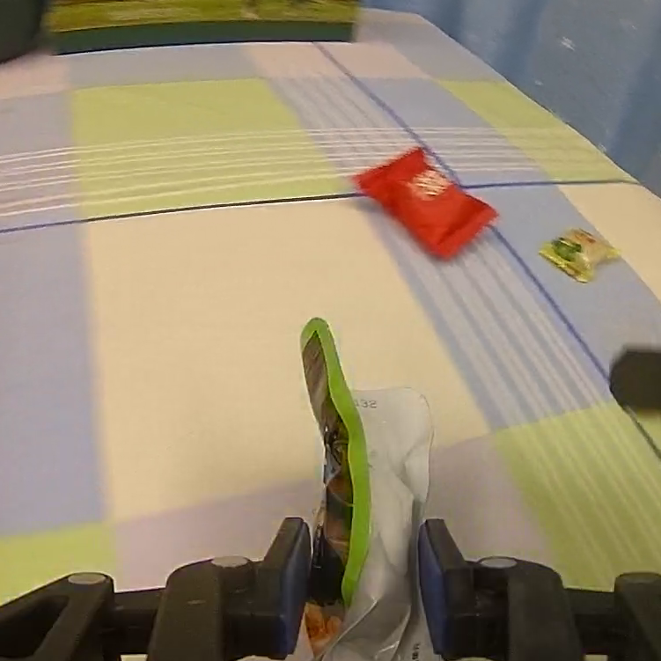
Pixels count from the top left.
The real-world width of the red candy at pixel column 410, row 188 is close to 3 cm.
The physical length of the red candy at pixel column 410, row 188 comes to roughly 6 cm.
The photo places the red candy at pixel column 410, row 188 at a depth of 34 cm.
